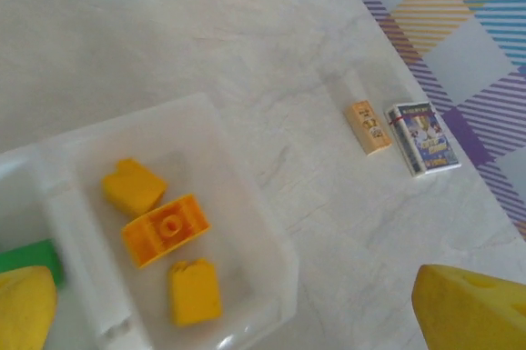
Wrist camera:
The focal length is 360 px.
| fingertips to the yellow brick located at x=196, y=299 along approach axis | 0.11 metres |
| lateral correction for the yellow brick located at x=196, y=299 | left |
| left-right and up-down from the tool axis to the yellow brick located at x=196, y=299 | 0.02 metres left / 0.13 metres down |
